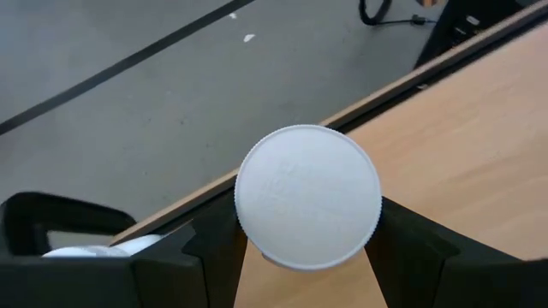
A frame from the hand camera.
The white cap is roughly 1.7 inches across.
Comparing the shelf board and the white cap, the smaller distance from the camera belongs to the white cap.
